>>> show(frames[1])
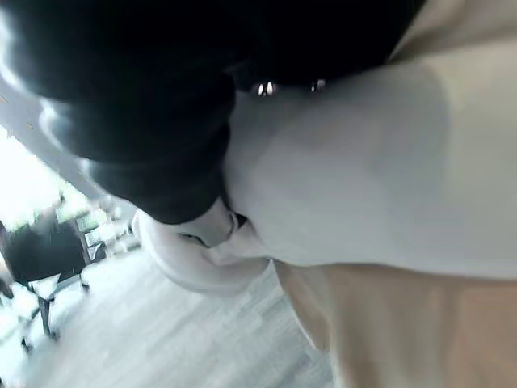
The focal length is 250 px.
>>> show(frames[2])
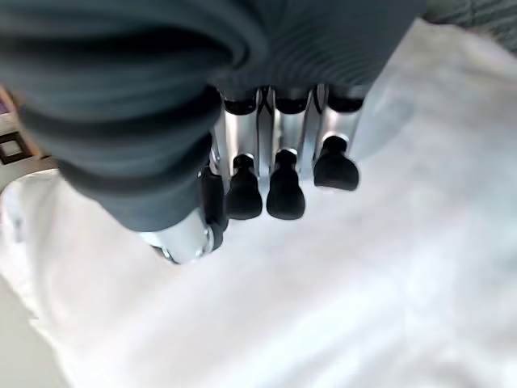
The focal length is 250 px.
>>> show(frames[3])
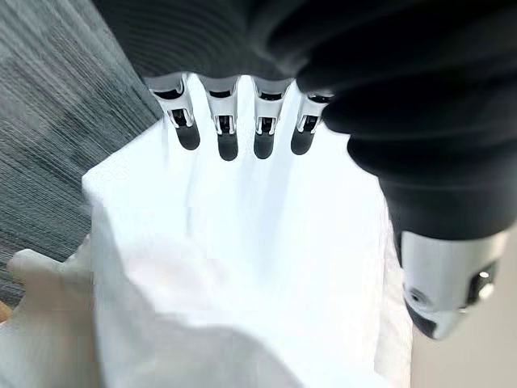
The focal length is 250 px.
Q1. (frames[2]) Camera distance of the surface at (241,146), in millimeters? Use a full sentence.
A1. The z-distance from the camera to the surface at (241,146) is 129 mm.

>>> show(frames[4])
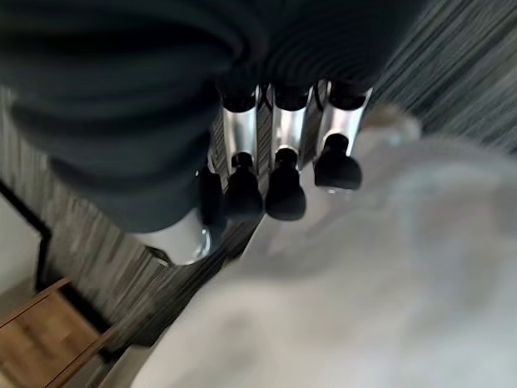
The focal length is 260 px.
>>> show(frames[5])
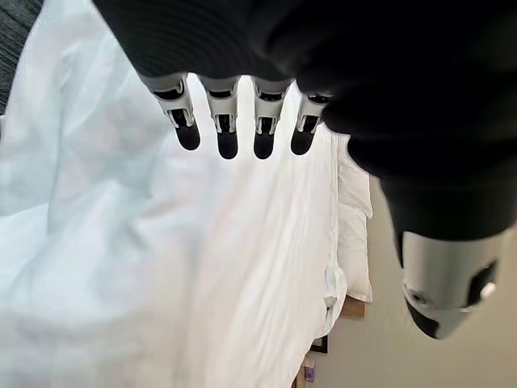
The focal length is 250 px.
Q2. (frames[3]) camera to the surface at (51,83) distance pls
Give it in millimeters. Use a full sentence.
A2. The camera sees the surface at (51,83) at a depth of 553 mm.

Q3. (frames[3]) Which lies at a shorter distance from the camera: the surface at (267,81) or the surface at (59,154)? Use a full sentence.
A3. Out of the surface at (267,81) and the surface at (59,154), closest to the camera is the surface at (267,81).

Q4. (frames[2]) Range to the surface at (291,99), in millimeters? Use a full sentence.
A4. The range from the camera to the surface at (291,99) is 113 mm.

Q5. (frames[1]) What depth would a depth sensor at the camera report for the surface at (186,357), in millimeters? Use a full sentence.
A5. Looking through the camera, the surface at (186,357) is about 906 mm away.

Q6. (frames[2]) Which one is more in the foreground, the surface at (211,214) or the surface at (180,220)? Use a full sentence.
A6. Of the surface at (211,214) and the surface at (180,220), the lower depth value goes to the surface at (180,220).

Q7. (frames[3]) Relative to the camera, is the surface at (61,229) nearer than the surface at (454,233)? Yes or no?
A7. No

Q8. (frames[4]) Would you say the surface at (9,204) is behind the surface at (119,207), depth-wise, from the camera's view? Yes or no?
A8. Yes

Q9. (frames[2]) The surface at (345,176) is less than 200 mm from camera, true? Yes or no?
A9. Yes

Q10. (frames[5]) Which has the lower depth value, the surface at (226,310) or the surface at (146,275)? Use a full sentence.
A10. Of the surface at (226,310) and the surface at (146,275), nearest the camera position is the surface at (146,275).

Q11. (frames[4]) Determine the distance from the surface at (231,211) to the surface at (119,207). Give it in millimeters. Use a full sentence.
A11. Taking depth into account, the surface at (231,211) and the surface at (119,207) are 52 mm apart.

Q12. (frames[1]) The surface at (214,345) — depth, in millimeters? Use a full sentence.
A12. From where the picture was taken, the surface at (214,345) is about 879 mm away.

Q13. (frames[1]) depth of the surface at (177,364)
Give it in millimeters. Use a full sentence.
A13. The camera is separated from the surface at (177,364) by 907 mm.

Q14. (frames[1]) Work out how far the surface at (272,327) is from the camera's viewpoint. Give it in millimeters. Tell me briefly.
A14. The depth at the surface at (272,327) is 808 mm.

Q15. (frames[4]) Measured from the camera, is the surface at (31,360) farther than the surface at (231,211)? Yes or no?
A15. Yes

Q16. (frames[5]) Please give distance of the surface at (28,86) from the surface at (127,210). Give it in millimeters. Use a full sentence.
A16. The surface at (28,86) and the surface at (127,210) are 164 mm apart.

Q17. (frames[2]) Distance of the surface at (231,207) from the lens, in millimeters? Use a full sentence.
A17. Relative to the camera, the surface at (231,207) sits at a depth of 115 mm.

